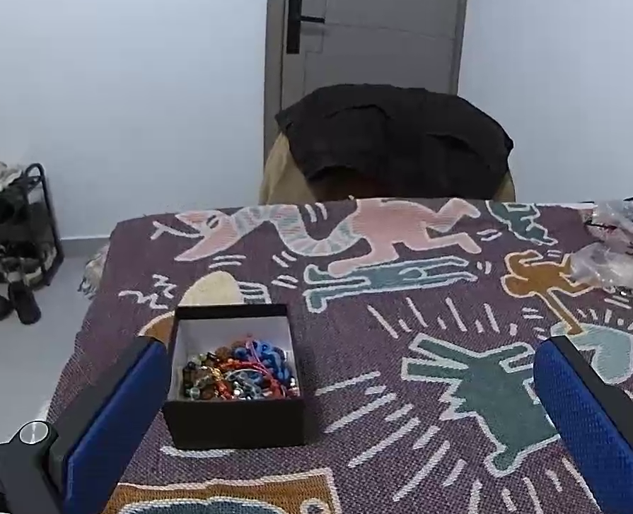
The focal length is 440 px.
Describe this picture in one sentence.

An open black box of colourful beaded or corded items sits on a purple cloth with cartoon-like figures, with a dark-draped chair and a grey door behind it.

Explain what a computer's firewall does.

A firewall monitors network traffic and blocks connections that its rules don't allow.

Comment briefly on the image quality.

Evenly lit, slightly soft and grainy.

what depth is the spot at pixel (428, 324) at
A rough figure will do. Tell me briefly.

46 cm.

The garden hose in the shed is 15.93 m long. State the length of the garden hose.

The garden hose is 15.93 m long.

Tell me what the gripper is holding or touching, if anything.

The gripper isn't holding anything; its jaws are wide open.

